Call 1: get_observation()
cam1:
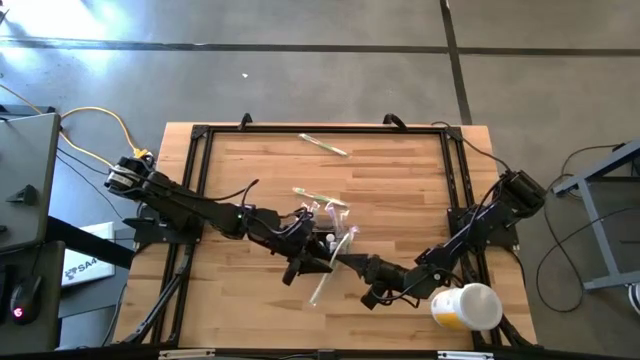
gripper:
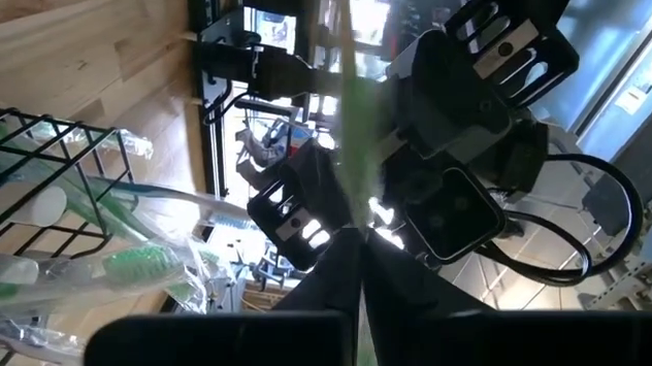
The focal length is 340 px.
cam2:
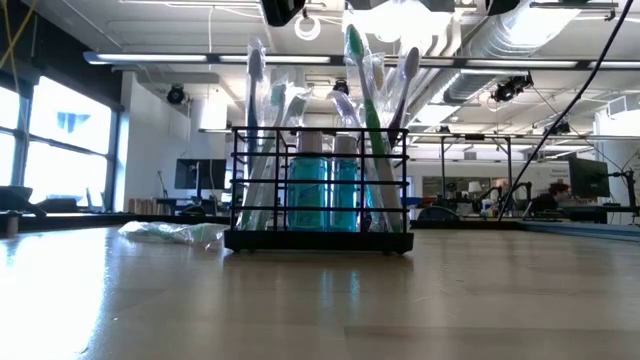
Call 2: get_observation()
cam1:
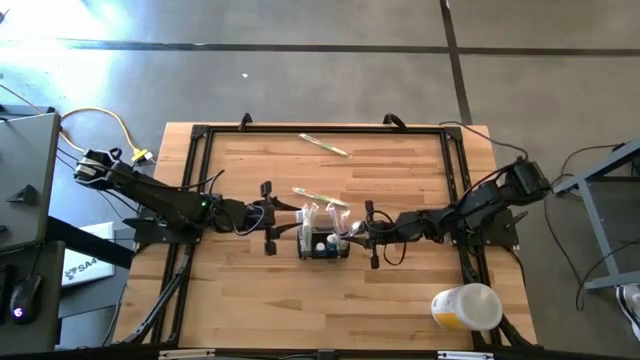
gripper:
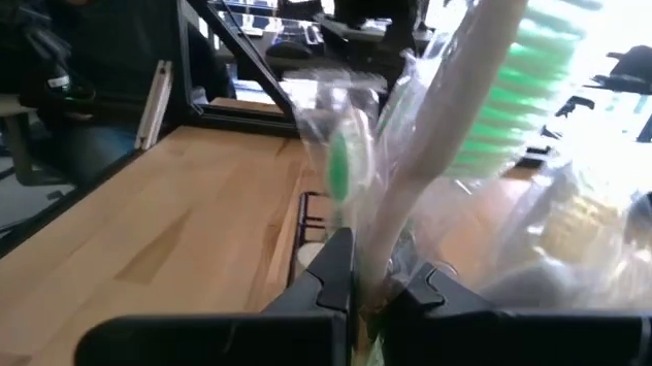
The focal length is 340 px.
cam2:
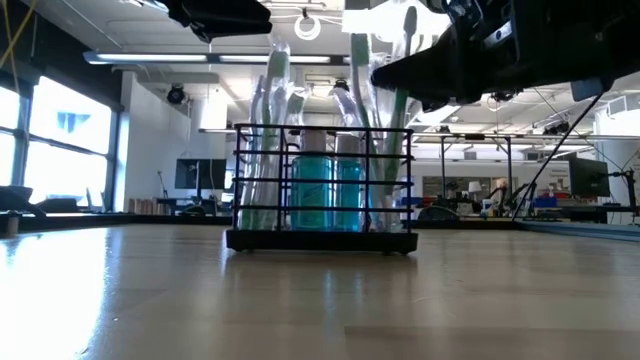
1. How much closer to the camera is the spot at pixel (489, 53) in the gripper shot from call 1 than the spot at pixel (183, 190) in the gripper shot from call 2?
25.6 cm
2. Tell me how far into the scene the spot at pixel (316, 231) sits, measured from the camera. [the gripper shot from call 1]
20.3 cm
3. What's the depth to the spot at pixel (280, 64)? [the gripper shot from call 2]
84.6 cm
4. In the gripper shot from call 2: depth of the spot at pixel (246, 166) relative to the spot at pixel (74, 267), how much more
19.0 cm
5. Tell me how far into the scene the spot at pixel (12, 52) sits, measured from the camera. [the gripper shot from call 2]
53.9 cm
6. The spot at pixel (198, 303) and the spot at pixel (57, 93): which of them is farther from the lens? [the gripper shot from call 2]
the spot at pixel (57, 93)
